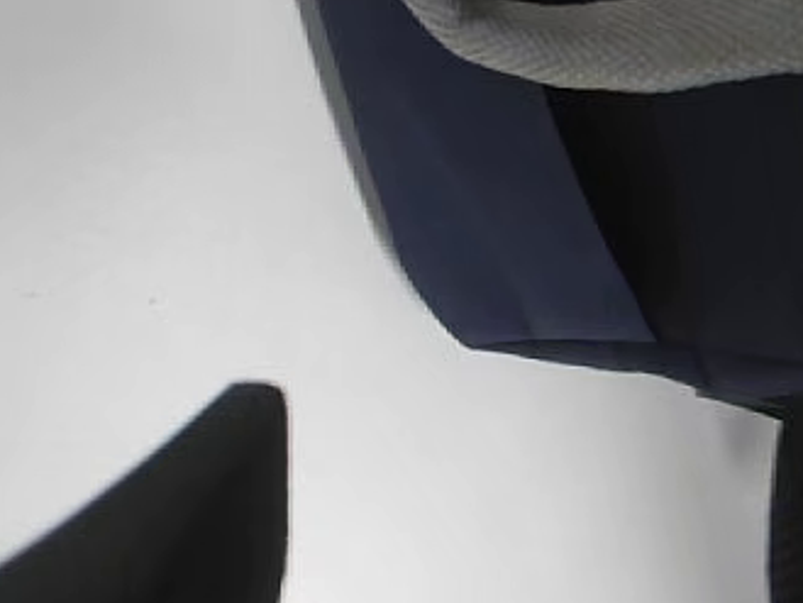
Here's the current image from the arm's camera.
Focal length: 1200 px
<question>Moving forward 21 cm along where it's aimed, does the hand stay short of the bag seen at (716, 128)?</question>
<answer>No</answer>
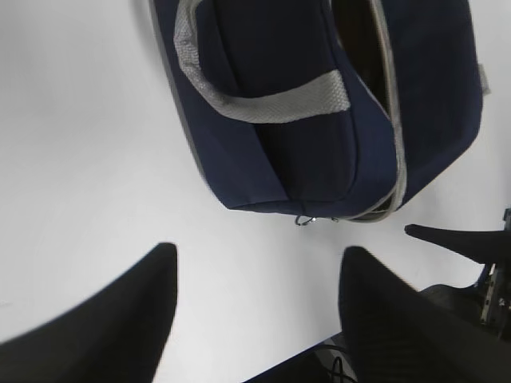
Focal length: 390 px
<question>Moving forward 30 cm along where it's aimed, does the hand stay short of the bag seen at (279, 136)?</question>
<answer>No</answer>
